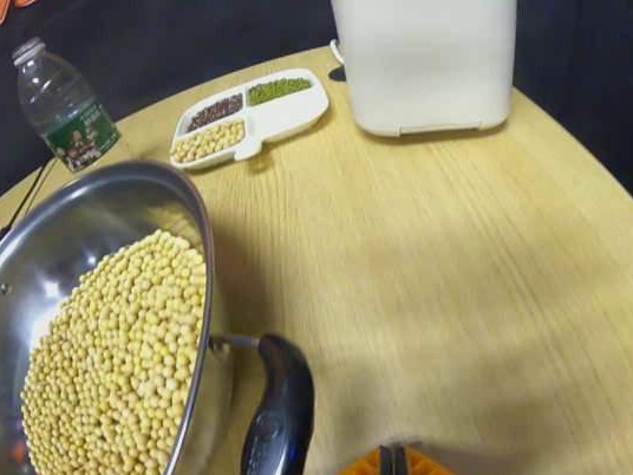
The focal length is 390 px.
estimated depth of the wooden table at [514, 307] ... 6.3 inches.
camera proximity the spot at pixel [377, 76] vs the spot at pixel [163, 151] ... The spot at pixel [377, 76].
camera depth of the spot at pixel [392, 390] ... 5.8 inches.
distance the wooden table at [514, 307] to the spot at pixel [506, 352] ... 1.0 inches.
